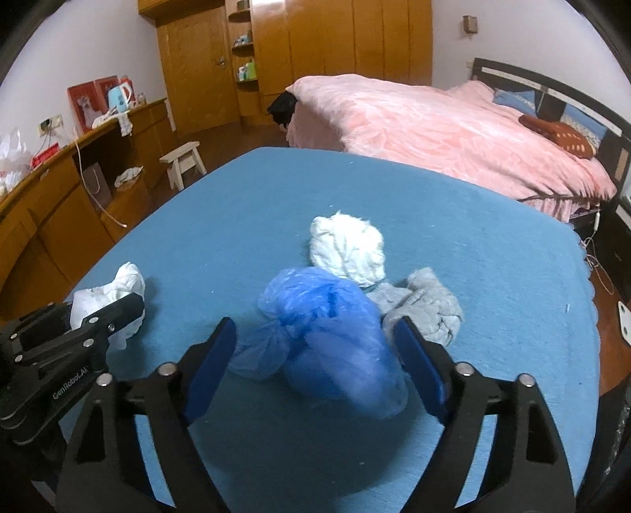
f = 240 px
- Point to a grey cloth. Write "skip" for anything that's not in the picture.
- column 425, row 303
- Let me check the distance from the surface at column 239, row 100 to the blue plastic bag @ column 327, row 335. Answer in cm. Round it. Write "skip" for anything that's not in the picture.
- 325 cm
